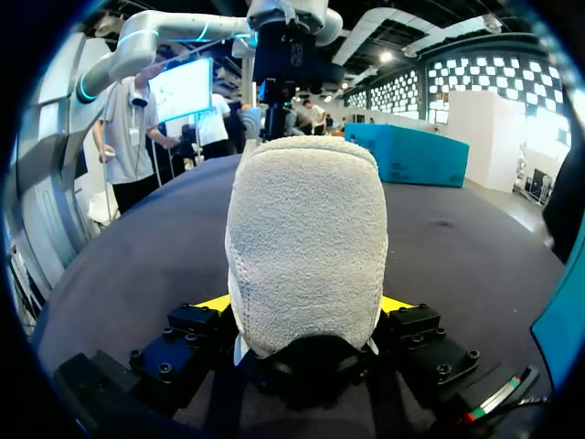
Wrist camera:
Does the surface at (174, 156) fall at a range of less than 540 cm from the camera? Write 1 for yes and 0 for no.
1
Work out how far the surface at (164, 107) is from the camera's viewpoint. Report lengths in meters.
1.397
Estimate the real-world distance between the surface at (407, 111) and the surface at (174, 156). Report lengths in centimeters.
662.9
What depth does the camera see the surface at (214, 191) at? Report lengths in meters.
0.390
